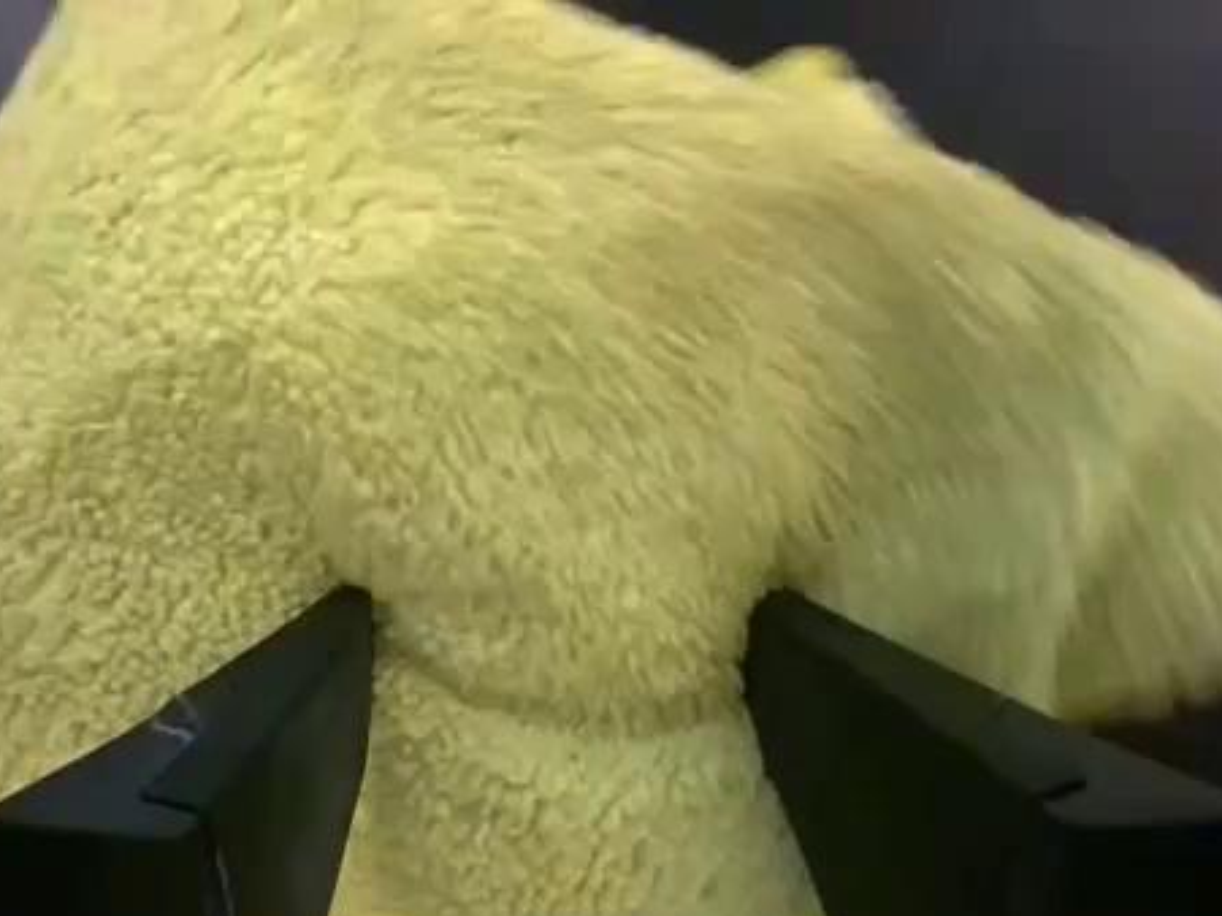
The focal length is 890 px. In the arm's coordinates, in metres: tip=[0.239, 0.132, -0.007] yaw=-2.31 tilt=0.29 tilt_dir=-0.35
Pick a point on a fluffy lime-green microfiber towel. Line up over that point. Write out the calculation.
Fluffy lime-green microfiber towel: pixel (529, 407)
Spot straight below the gripper: (583, 639)
Error right in the image ≈ -0.006 m
Error up in the image ≈ 0.028 m
Image right, in the arm's axes = (cos(yaw), sin(yaw)) = (cos(-2.31), sin(-2.31)) = (-0.674, -0.739)
Image up, in the arm's axes = (-sin(yaw), cos(yaw)) = (0.739, -0.674)
Move = error right × image right + error up × image up = -0.006 × (-0.674, -0.739) + 0.028 × (0.739, -0.674) = (0.025, -0.014) m
Goal = tip + move = (0.239, 0.132) + (0.025, -0.014) = (0.264, 0.118) m
Distance to move = √(0.025² + (-0.014)²) = 0.029 m
Lined up before the move (within 0.02 m)? 0.029 ≥ 0.02, so no
